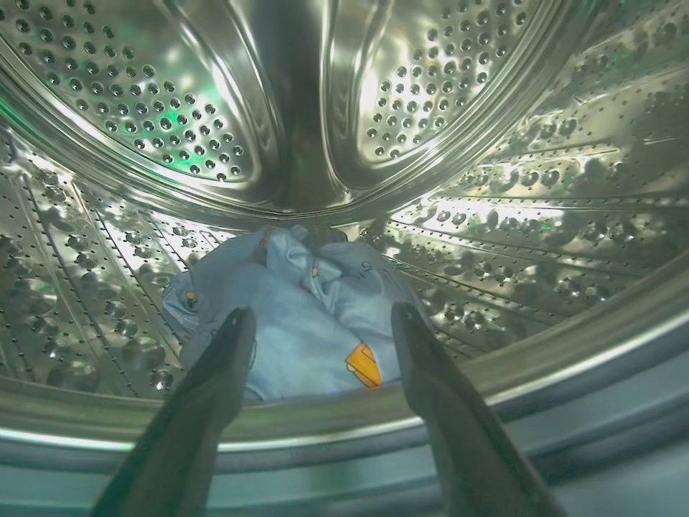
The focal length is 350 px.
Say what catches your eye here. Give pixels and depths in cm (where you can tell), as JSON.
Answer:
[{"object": "light blue garment", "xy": [298, 301]}, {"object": "raised paddle", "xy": [298, 108], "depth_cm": 31.6}]

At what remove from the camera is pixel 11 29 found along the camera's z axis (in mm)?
238

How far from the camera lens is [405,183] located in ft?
1.208

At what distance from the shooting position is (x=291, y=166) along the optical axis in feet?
1.173

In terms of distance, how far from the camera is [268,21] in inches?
10.42

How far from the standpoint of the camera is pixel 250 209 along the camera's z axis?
0.360 metres

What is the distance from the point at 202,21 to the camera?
10.19 inches

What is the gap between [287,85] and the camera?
0.985 ft
